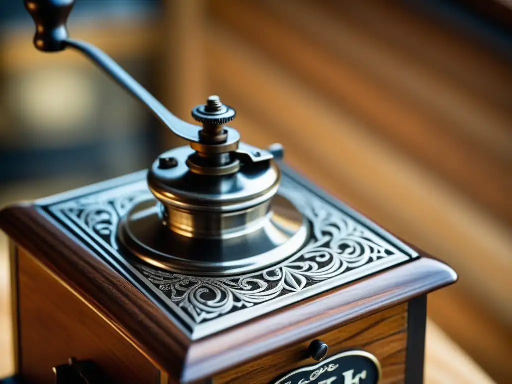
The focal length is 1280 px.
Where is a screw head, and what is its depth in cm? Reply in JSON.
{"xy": [213, 112], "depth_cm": 50.6}
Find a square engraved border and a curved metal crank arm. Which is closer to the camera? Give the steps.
Square engraved border: pixel (236, 294), depth ≈ 48.6 cm
Curved metal crank arm: pixel (136, 90), depth ≈ 53.7 cm
Comparison: 48.6 < 53.7
Closer: square engraved border
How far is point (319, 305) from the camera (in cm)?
48.3
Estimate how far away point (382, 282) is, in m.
0.500
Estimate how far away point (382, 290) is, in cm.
49.7
